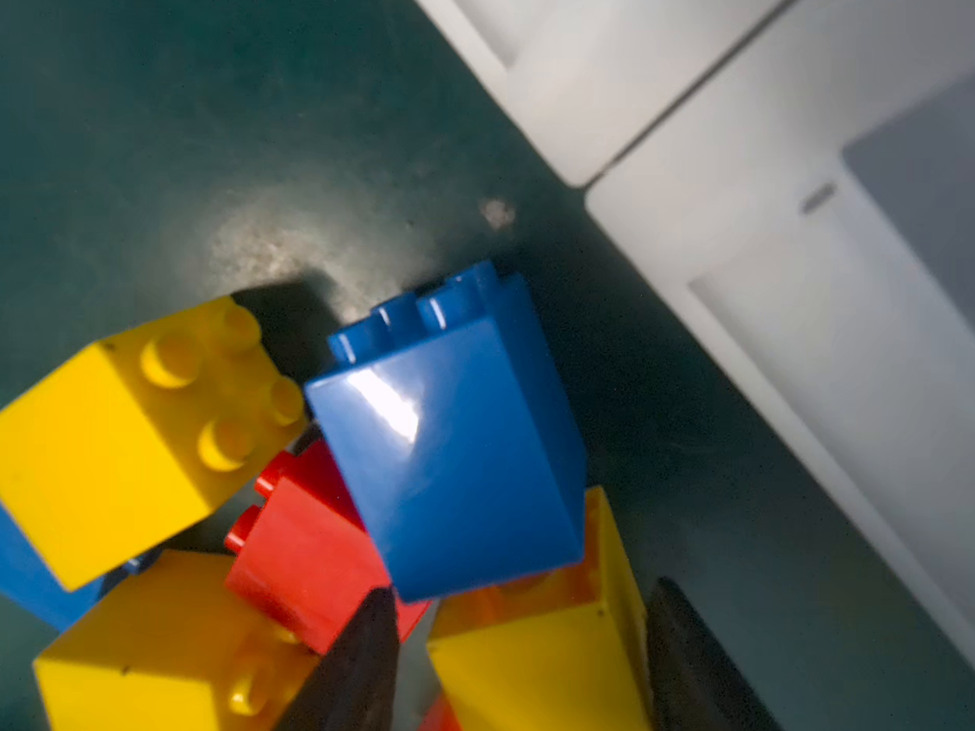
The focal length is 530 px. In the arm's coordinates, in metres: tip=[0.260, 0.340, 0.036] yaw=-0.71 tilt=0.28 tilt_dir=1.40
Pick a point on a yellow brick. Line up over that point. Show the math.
Yellow brick: pixel (173, 676)
Going straight down, the gripper lands at: (503, 621)
Gap right in the image ≈ -0.065 m
Gap up in the image ≈ -0.016 m
Image right, in the arm's axes = (cos(yaw), sin(yaw)) = (cos(-0.71), sin(-0.71)) = (0.758, -0.652)
Image up, in the arm's axes = (-sin(yaw), cos(yaw)) = (0.652, 0.758)
Move = gap right × image right + gap up × image up = -0.065 × (0.758, -0.652) + (-0.016) × (0.652, 0.758) = (-0.060, 0.030) m
New position = tip + move = (0.260, 0.340) + (-0.060, 0.030) = (0.200, 0.370) m
Distance to move = √((-0.060)² + 0.030²) = 0.067 m
Already lined up (within 0.02 m)? 0.067 ≥ 0.02, so no
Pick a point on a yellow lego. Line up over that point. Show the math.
Yellow lego: pixel (115, 456)
Going straight down, the gripper lands at: (503, 621)
Gap right in the image ≈ -0.067 m
Gap up in the image ≈ 0.029 m
Image right, in the arm's axes = (cos(yaw), sin(yaw)) = (cos(-0.71), sin(-0.71)) = (0.758, -0.652)
Image up, in the arm's axes = (-sin(yaw), cos(yaw)) = (0.652, 0.758)
Move = gap right × image right + gap up × image up = -0.067 × (0.758, -0.652) + 0.029 × (0.652, 0.758) = (-0.032, 0.066) m
New position = tip + move = (0.260, 0.340) + (-0.032, 0.066) = (0.228, 0.406) m
Distance to move = √((-0.032)² + 0.066²) = 0.073 m
Already lined up (within 0.02 m)? 0.073 ≥ 0.02, so no
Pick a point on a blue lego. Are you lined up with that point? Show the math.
Blue lego: pixel (442, 407)
Going straight down, the gripper lands at: (503, 621)
Gap right in the image ≈ -0.010 m
Gap up in the image ≈ 0.040 m
Image right, in the arm's axes = (cos(yaw), sin(yaw)) = (cos(-0.71), sin(-0.71)) = (0.758, -0.652)
Image up, in the arm's axes = (-sin(yaw), cos(yaw)) = (0.652, 0.758)
Move = gap right × image right + gap up × image up = -0.010 × (0.758, -0.652) + 0.040 × (0.652, 0.758) = (0.019, 0.037) m
New position = tip + move = (0.260, 0.340) + (0.019, 0.037) = (0.279, 0.377) m
Distance to move = √(0.019² + 0.037²) = 0.042 m
Lined up (within 0.02 m)? 0.042 ≥ 0.02, so no
